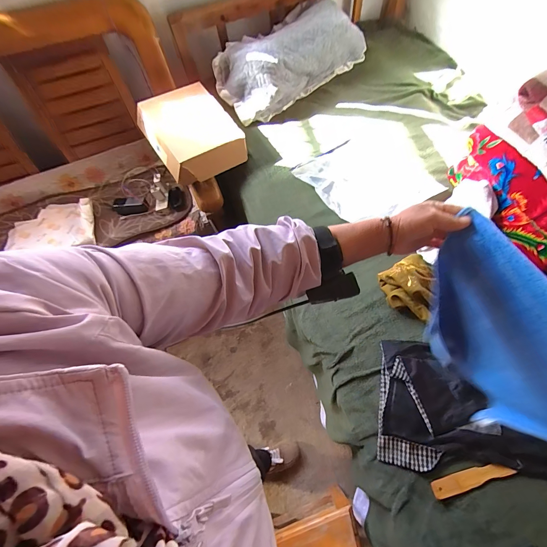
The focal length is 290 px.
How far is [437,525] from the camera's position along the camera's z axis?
1.832 ft

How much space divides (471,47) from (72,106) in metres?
1.535

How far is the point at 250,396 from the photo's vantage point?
4.007 feet

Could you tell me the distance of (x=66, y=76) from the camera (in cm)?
116.8

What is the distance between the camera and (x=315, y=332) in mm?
815

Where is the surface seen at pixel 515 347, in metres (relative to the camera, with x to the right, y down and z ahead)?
(0.372, 0.115, 0.407)

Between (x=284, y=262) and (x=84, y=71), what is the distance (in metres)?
1.293

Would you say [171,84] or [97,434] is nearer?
[97,434]

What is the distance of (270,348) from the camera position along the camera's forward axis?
1.308 metres

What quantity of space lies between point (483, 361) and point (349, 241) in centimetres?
38.9

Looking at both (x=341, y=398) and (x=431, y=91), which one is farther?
(x=431, y=91)

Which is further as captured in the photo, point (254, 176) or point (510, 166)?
point (254, 176)

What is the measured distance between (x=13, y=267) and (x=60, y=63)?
4.459 ft

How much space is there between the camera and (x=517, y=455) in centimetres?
58.9

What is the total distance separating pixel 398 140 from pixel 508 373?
0.882m

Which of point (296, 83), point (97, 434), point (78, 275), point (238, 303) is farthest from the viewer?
point (296, 83)

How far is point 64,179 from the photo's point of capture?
52.19 inches

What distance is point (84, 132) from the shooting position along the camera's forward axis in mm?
1286

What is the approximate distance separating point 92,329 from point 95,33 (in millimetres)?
1490

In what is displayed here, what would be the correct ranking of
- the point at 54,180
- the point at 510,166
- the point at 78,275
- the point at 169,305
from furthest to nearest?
the point at 54,180 → the point at 510,166 → the point at 169,305 → the point at 78,275

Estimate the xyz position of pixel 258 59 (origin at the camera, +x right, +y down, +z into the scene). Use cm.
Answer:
(-4.6, -73.7, 107.3)

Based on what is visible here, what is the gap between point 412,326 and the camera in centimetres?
76.2

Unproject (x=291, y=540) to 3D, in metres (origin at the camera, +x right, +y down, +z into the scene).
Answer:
(0.053, 0.745, 0.749)
